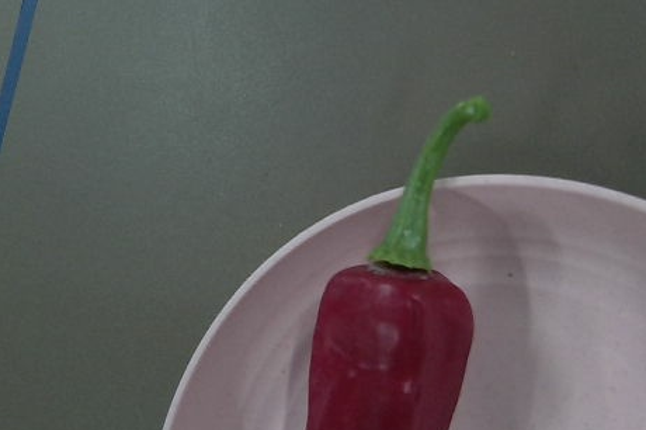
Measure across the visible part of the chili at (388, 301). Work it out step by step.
Actual size ≈ 4.1 cm
Edges: (321, 293), (471, 311)
Size in pixels = √((471 − 321)² + (311 − 293)²) = 151 px
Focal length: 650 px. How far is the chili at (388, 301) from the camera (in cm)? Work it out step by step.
Depth = focal length × actual size ÷ size in pixels = 650 × 4.1 ÷ 151 = 17.6 cm
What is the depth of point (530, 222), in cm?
18.5
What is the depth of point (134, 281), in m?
0.264
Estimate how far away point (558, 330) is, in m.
0.187
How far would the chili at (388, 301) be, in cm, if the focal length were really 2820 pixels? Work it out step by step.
Depth = focal length × actual size ÷ size in pixels = 2820 × 4.1 ÷ 151 = 76.6 cm
